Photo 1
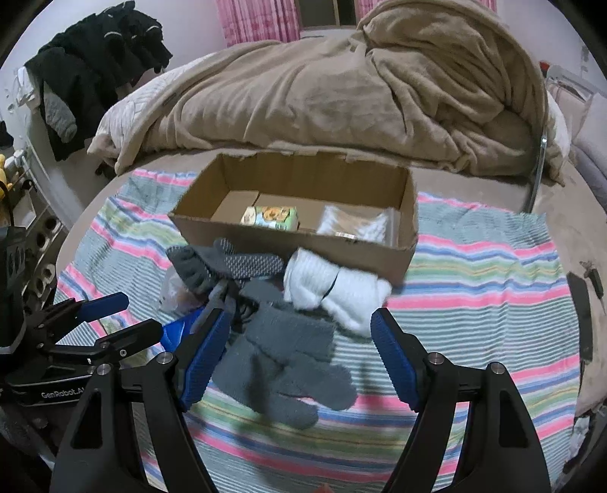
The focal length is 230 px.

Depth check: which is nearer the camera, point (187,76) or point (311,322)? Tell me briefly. Going with point (311,322).
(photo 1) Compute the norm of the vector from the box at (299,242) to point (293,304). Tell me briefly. Around 5.2 cm.
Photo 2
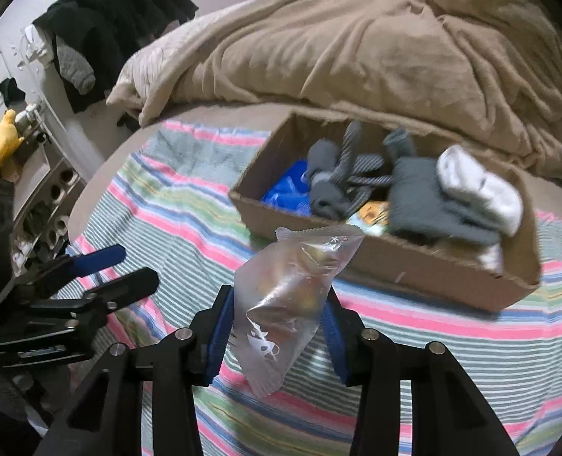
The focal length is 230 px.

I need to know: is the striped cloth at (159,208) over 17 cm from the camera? Yes
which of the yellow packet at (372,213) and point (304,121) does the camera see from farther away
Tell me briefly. Point (304,121), by depth.
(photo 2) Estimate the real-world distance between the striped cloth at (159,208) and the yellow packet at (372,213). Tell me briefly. Just about 26.8 cm.
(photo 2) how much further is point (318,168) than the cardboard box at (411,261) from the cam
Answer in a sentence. Point (318,168) is farther by 6.4 cm.
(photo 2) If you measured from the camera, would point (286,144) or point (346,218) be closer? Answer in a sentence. That's point (346,218).
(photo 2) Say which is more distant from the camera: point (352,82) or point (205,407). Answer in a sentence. Point (352,82) is further away.
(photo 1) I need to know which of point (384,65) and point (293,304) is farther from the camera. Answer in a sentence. I think point (384,65).
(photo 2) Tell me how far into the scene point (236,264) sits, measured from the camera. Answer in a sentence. It's roughly 21.4 cm from the lens.
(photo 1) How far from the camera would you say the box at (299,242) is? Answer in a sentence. It's roughly 19.5 cm from the lens.
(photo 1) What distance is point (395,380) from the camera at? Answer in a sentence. The depth is 7.6 cm.
